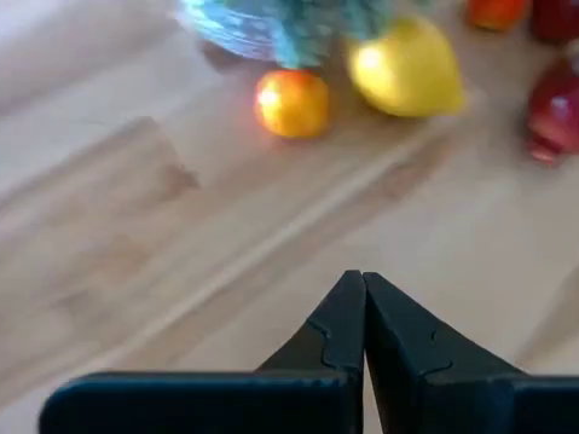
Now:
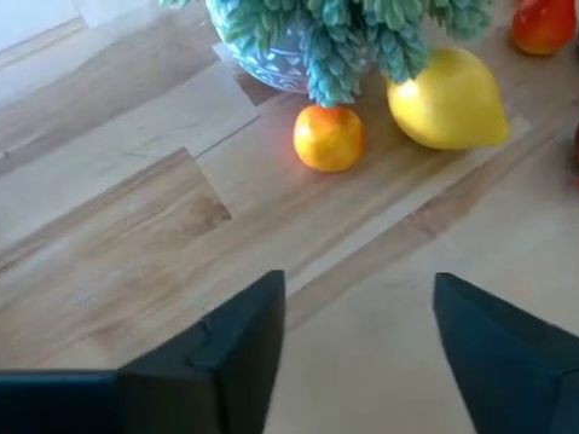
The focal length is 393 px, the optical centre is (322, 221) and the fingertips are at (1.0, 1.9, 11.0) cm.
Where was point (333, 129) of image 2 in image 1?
[299, 94]
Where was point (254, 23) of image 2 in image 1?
out of view
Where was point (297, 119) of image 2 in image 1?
[262, 84]
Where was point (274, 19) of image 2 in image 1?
out of view
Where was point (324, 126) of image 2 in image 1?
[290, 91]
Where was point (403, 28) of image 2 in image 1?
out of view
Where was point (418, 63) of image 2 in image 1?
[380, 24]
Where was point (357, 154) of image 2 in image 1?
[323, 120]
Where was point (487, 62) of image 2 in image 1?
[445, 33]
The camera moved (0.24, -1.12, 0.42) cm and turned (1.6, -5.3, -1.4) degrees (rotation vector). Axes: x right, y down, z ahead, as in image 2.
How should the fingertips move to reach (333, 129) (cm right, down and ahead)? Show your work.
Match in image 1: (299, 94)
Lens distortion: small
Without the rotation = (299, 94) rotated by (-1.6, 5.3, 1.4) degrees = (338, 106)
Shift in y = 106 - 129 = -23 px
Pixels from centre = 106 - 221 = -115 px
Depth = (focal length * move down - pixels from centre * move ahead) / shift = (393 * (-1.12) - (-115) * 0.42) / (-23) = (-440.16 - (-48.3)) / (-23) = -391.86 / (-23) = 17.0 cm
Right of the camera = (x - centre x) * depth / focal length = (333 - 322) * 17.0 / 393 = 0.5 cm
Down from the camera = (y - centre y) * depth / focal length = (129 - 221) * 17.0 / 393 = -4.0 cm
Offset = (right, down, depth) - fingertips = (0.5, -4.0, 17.0) - (1.0, 1.9, 11.0) = (-0.5, -5.9, 6.0) cm
Would the fingertips close on that exact spot? no
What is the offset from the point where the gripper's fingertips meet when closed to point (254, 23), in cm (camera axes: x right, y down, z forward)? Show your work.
Match in image 1: out of view, so can't triangulate
Estimated depth ~ 13.6 cm
Right of the camera = (x - centre x) * depth / focal length = (254 - 322) * 13.6 / 393 = -2.4 cm
Down from the camera = (y - centre y) * depth / focal length = (23 - 221) * 13.6 / 393 = -6.9 cm
Offset = (right, down, depth) - fingertips = (-2.4, -6.9, 13.6) - (1.0, 1.9, 11.0) = (-3.4, -8.8, 2.6) cm
Would the fingertips close on that exact spot? no
